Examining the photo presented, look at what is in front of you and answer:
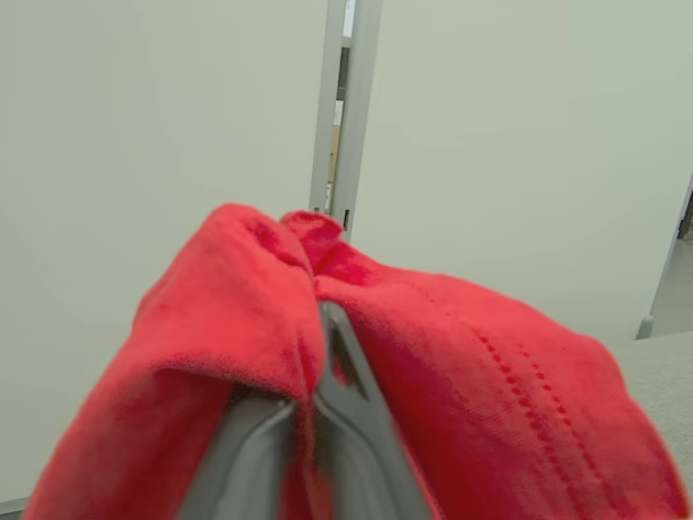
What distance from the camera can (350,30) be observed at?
0.841 metres

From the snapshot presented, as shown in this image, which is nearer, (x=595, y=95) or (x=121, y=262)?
(x=121, y=262)

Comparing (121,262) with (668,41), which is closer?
(121,262)

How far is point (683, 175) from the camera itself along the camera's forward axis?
136.2cm

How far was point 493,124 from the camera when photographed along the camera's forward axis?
102.1cm

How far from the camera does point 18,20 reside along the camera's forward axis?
1.981ft

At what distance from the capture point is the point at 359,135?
2.898ft

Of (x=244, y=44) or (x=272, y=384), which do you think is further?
(x=244, y=44)

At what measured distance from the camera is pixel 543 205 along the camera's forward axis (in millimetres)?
1142

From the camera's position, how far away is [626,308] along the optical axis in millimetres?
1400

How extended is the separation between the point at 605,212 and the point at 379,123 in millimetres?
632

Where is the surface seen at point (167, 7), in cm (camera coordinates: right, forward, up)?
(-22.4, 68.9, 31.5)

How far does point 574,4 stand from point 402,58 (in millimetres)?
382

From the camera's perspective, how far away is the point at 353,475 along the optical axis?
68mm

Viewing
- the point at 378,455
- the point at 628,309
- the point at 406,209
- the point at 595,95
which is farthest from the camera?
the point at 628,309

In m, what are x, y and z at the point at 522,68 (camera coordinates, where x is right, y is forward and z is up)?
(0.305, 1.022, 0.331)

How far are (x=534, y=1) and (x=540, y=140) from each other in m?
0.236

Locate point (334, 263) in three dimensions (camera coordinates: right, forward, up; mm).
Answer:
(-3, 133, -1)

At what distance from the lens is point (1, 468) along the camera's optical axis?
0.690 metres

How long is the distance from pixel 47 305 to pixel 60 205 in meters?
0.137

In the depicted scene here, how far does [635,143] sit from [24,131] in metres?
1.174

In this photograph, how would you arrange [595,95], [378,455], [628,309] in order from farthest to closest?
[628,309] > [595,95] > [378,455]

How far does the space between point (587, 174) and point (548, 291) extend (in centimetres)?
25.3
